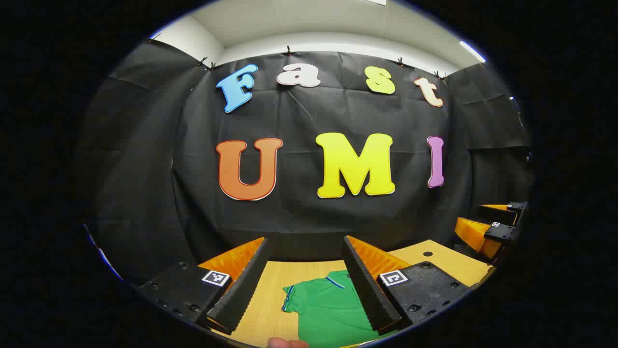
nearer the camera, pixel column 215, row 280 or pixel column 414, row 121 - Pixel column 215, row 280.
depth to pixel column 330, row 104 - 25.3 inches.
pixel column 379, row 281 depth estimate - 2.5 inches.
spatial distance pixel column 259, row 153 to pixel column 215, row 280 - 24.9 inches.
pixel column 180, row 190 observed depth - 22.0 inches.
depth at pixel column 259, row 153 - 25.2 inches.
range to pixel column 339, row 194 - 24.1 inches.
